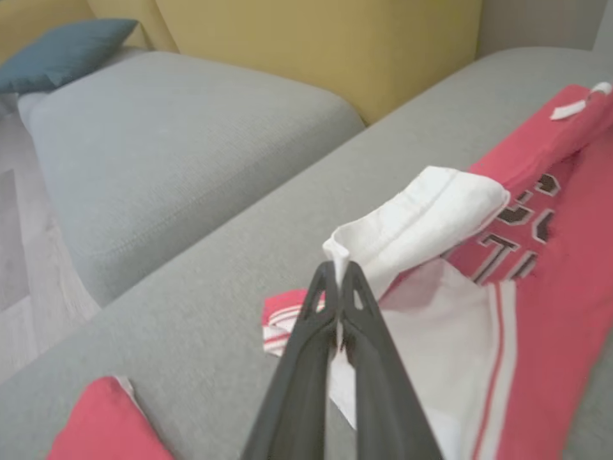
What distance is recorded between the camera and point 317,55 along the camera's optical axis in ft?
2.223

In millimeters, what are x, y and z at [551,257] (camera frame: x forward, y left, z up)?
(210, -180, -20)

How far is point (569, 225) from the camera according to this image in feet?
0.737

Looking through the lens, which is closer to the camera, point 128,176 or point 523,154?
point 523,154

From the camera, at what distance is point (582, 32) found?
1.838 ft

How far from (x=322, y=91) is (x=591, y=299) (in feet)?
1.945

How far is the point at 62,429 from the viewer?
0.785ft

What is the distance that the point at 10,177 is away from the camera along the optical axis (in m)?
1.673

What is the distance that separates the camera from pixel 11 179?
1645 millimetres

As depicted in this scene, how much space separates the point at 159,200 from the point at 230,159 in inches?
4.91

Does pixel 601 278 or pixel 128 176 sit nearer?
pixel 601 278

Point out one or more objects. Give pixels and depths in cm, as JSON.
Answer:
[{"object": "yellow backrest", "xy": [312, 45], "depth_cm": 67.5}, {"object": "blue pillow", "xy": [59, 55], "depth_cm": 121.8}]

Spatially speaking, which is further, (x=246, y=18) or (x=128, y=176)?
(x=246, y=18)

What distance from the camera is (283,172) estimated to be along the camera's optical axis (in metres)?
0.545

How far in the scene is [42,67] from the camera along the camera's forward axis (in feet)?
3.899

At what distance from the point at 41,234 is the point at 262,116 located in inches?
43.16

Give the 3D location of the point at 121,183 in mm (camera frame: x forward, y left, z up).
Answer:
(526, 293, 73)

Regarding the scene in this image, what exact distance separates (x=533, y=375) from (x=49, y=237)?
1.449 meters
